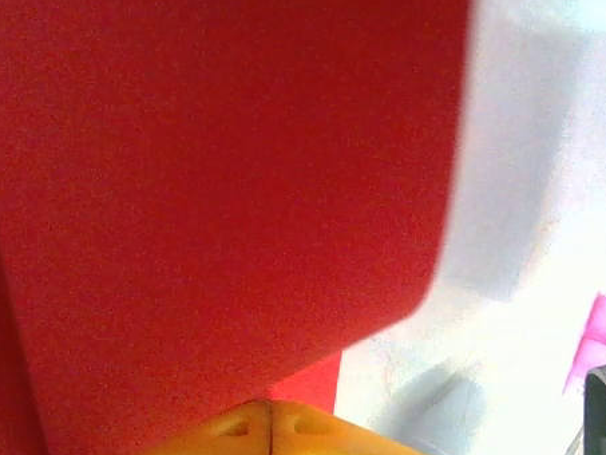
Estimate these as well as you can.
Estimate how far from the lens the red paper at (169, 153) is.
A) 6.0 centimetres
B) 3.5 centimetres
A
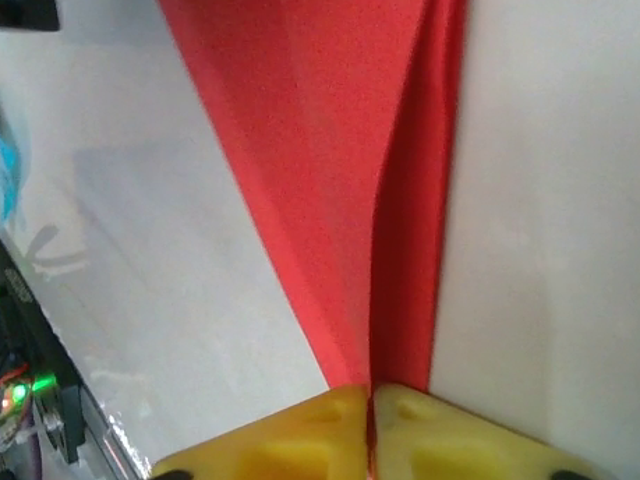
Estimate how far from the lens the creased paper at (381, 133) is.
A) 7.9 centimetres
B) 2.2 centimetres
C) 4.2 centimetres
A
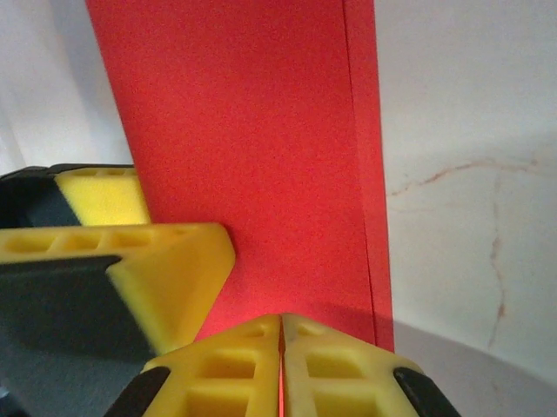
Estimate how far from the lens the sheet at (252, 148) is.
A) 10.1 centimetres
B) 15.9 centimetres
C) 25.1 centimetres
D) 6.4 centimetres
A
